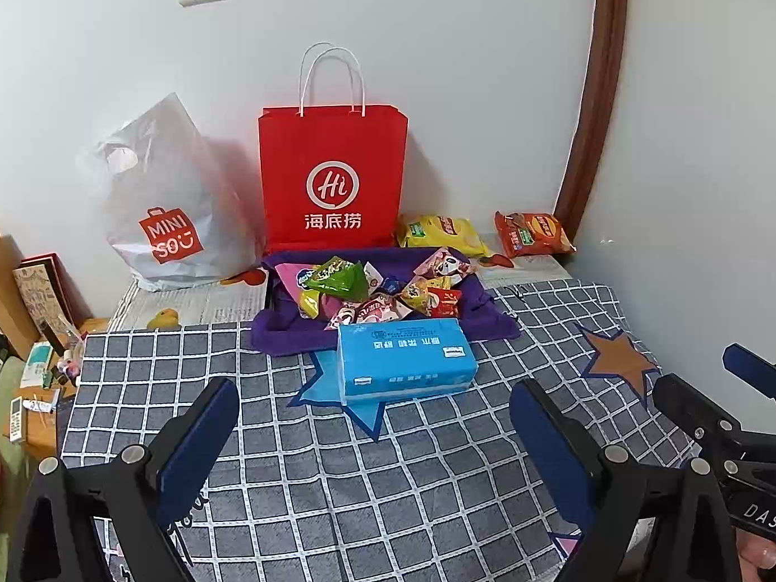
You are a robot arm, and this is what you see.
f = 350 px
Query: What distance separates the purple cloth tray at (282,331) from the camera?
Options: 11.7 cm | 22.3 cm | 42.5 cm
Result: 42.5 cm
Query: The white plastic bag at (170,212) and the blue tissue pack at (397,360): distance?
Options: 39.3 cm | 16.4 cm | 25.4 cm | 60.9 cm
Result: 39.3 cm
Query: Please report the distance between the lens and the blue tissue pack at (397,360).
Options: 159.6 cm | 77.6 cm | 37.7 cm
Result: 37.7 cm
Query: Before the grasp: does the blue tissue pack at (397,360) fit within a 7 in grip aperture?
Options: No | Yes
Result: Yes
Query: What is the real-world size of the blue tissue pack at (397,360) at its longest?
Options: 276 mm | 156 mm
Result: 156 mm
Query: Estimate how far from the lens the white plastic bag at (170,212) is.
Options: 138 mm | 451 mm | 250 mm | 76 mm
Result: 451 mm
